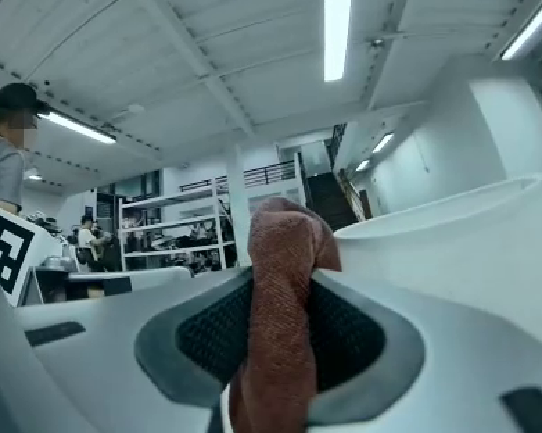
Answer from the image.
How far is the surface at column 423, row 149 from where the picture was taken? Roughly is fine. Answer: Roughly 11 feet from the viewpoint.
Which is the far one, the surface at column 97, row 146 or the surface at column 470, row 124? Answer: The farther one is the surface at column 97, row 146.
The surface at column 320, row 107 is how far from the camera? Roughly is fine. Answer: 10 feet, roughly.
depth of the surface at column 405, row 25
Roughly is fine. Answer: Close to 4 feet.
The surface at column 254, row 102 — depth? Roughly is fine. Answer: That's 9 feet.
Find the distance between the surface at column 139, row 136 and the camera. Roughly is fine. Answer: Estimated at 10 feet.
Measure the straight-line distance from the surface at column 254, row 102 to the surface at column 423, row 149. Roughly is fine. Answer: It's about 11 feet.
